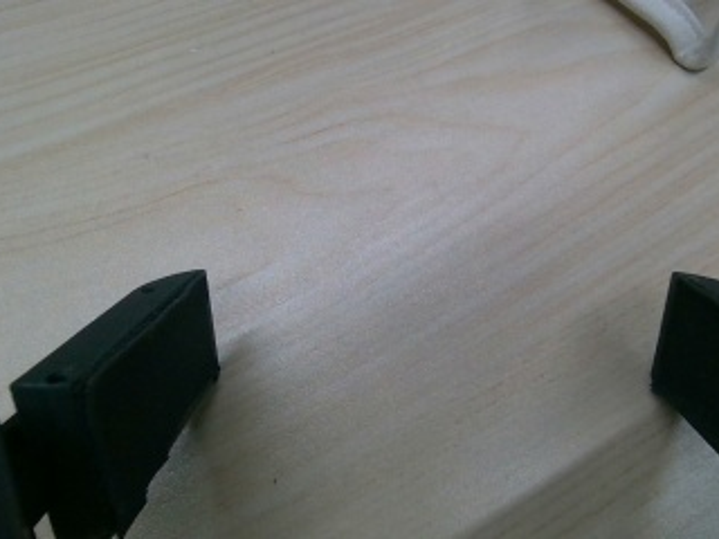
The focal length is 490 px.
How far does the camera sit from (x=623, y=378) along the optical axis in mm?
97

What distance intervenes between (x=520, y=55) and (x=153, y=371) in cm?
12.8

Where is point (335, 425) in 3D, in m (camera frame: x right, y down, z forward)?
(-0.005, 0.031, 0.097)

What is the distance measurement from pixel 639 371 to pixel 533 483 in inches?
1.29

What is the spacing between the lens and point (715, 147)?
0.396 ft

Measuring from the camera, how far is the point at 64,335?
0.110 meters

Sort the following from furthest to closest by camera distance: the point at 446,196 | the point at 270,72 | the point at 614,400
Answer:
the point at 270,72 > the point at 446,196 > the point at 614,400

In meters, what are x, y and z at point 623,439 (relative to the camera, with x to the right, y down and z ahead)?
(0.052, 0.033, 0.092)

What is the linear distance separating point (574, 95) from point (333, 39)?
72 millimetres

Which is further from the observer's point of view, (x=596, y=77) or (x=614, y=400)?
(x=596, y=77)

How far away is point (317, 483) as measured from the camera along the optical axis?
9.3 centimetres

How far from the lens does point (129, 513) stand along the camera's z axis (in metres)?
0.066

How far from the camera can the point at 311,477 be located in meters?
0.094

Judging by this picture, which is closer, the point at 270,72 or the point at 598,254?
the point at 598,254

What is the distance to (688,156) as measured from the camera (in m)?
0.120

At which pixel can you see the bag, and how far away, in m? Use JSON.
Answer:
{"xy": [702, 34], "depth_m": 0.134}

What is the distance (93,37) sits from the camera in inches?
6.00
